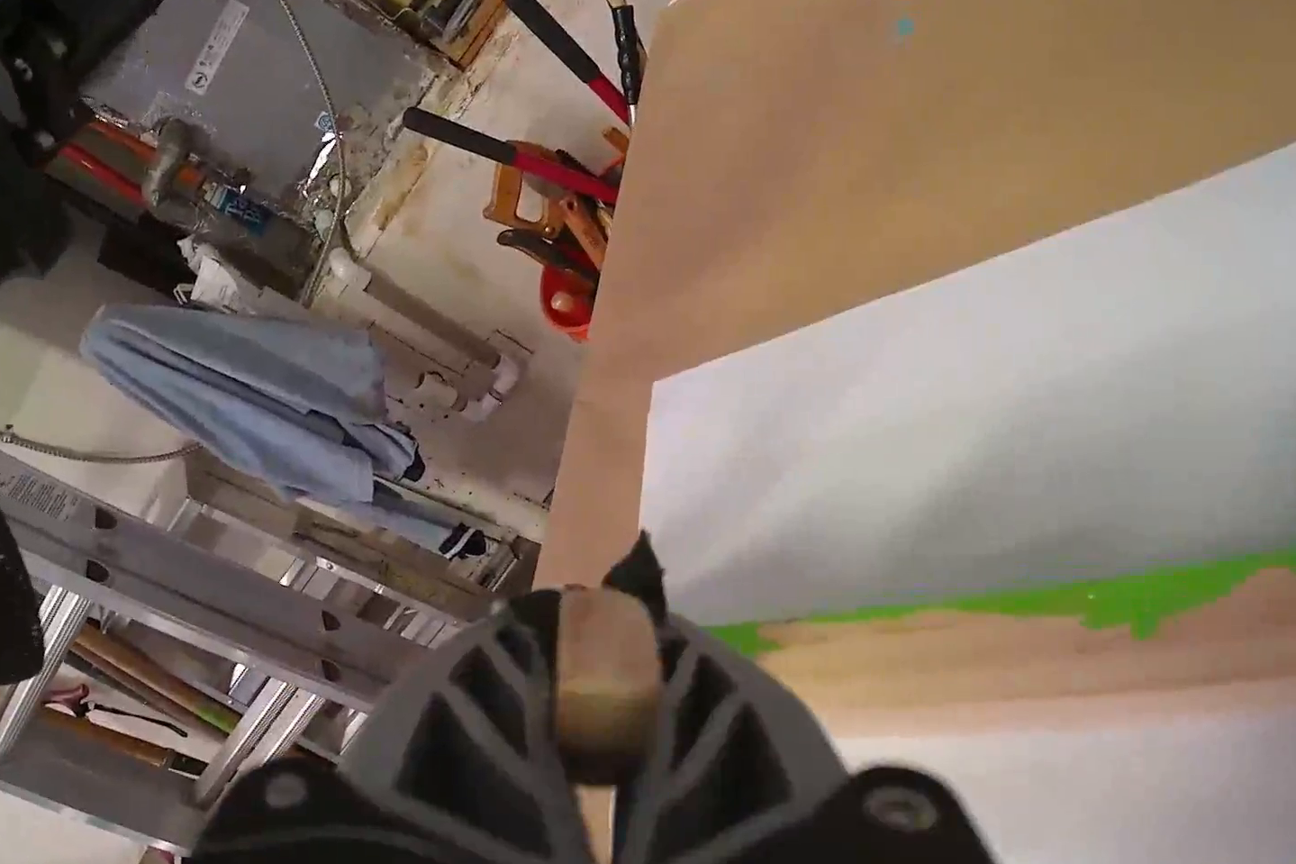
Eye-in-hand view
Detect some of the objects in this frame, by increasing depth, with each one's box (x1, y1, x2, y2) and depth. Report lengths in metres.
1. blue cloth: [82, 305, 418, 508]; 1.076 m
2. blue cloth: [353, 486, 484, 559]; 1.156 m

